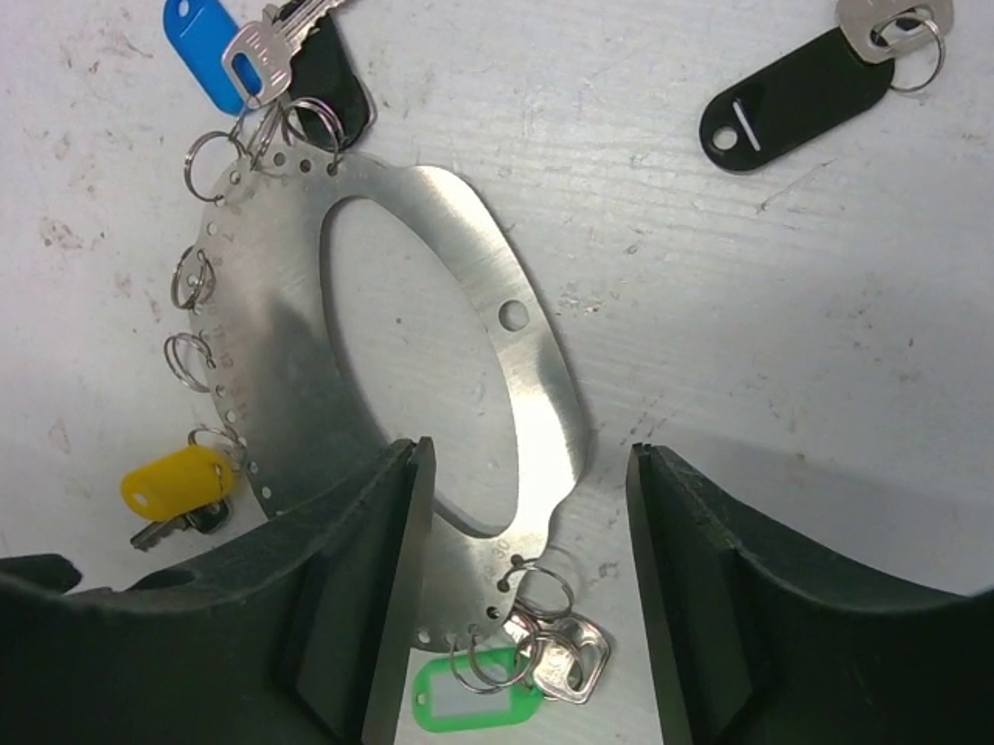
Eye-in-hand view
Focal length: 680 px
depth at the green tag at (477, 693) ... 22.3 centimetres
camera range to the black-tagged key at (797, 106) ... 16.8 centimetres
lateral move to align with the green tag at (477, 693) ... 1.8 centimetres to the left
